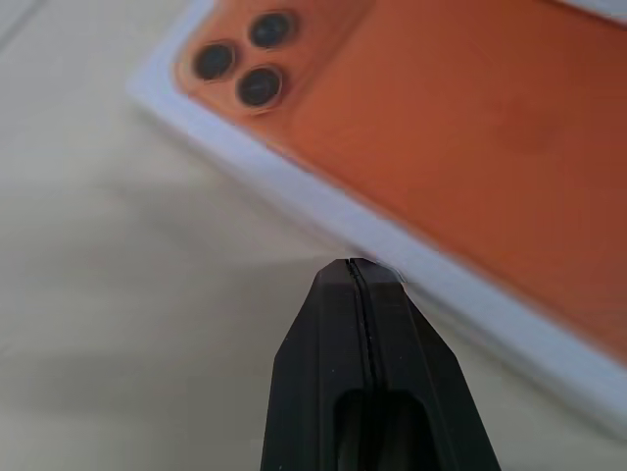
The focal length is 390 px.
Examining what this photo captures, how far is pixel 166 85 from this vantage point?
0.11 m

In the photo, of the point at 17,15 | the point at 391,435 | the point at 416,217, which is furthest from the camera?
the point at 17,15

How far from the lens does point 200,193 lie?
0.11m

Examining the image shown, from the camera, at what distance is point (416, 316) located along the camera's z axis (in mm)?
71

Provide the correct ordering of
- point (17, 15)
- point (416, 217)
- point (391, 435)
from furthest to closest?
point (17, 15) → point (416, 217) → point (391, 435)

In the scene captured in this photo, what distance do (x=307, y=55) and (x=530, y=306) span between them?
0.08m

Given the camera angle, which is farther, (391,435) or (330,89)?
(330,89)

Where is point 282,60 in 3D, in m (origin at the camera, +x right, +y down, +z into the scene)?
(-0.008, -0.046, 0.099)

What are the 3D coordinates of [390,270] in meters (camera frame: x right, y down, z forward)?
(0.015, 0.007, 0.077)

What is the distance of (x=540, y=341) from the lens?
7.6 cm

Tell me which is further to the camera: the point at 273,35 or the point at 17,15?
the point at 17,15

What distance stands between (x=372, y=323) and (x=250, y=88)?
0.226 feet

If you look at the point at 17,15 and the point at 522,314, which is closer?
the point at 522,314

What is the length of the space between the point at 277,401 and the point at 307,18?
9.3 centimetres

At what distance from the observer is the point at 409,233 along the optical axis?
0.08 metres

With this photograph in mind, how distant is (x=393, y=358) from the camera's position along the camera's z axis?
0.06m

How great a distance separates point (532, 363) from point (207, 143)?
0.09 metres

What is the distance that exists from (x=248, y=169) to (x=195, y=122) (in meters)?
0.02

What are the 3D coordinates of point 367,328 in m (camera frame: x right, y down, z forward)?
(0.009, 0.016, 0.066)

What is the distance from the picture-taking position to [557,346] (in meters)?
0.07

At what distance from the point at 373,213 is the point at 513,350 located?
0.04 m

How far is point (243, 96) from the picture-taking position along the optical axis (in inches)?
3.97

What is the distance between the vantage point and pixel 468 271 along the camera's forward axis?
80mm
